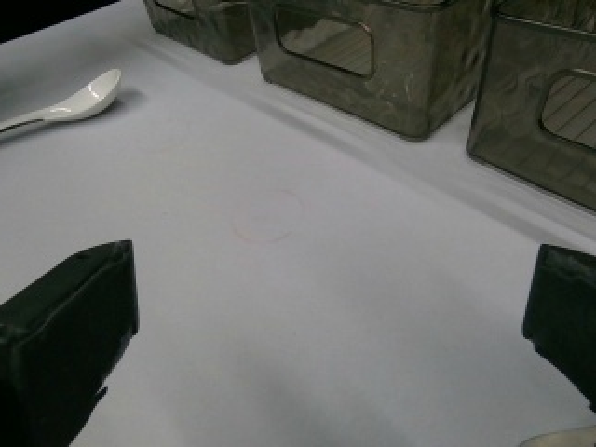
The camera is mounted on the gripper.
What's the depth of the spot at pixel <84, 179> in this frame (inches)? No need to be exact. ~10 inches.
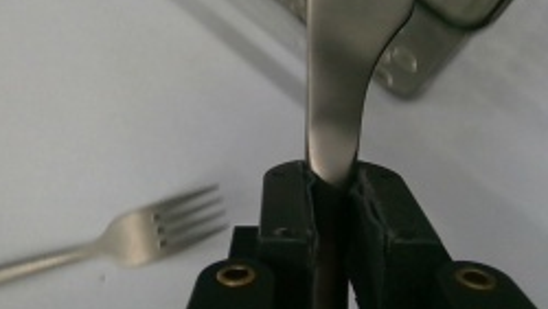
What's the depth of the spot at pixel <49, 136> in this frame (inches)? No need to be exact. ~8 inches.
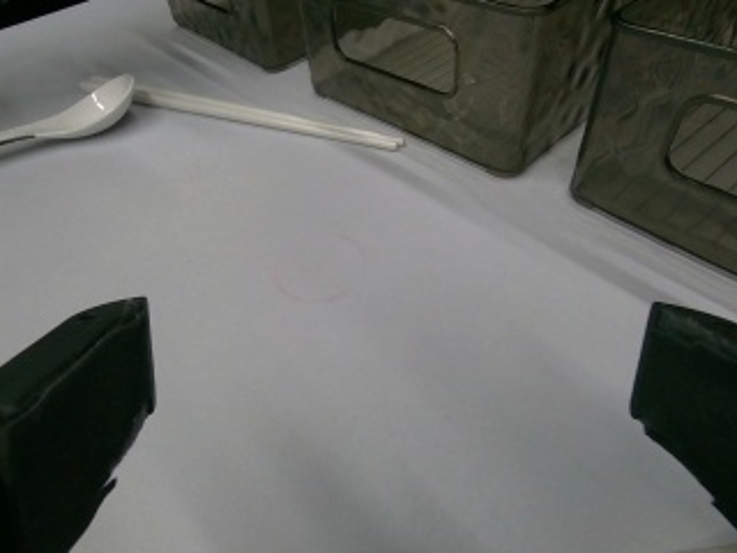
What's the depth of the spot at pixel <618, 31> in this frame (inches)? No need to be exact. ~7 inches.
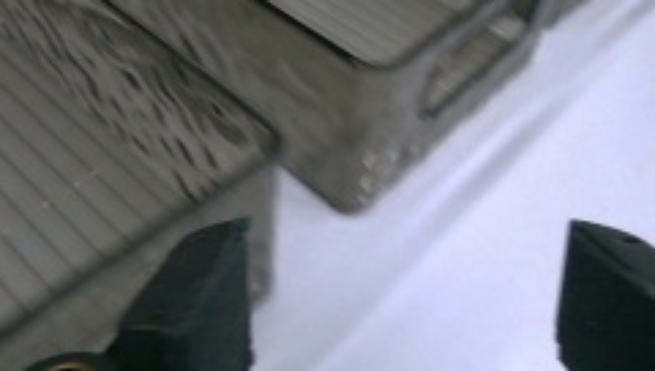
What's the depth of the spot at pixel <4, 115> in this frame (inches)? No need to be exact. ~10 inches.
